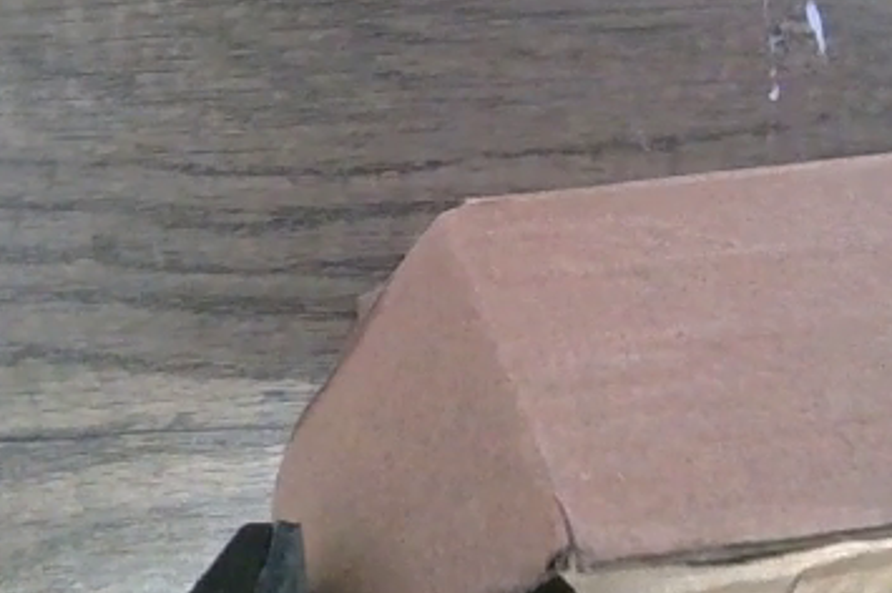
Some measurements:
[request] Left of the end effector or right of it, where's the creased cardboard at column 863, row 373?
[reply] right
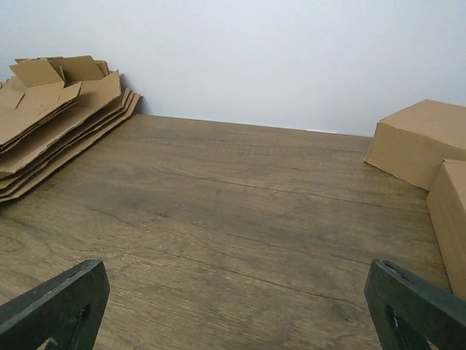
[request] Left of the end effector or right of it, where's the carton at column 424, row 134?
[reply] right
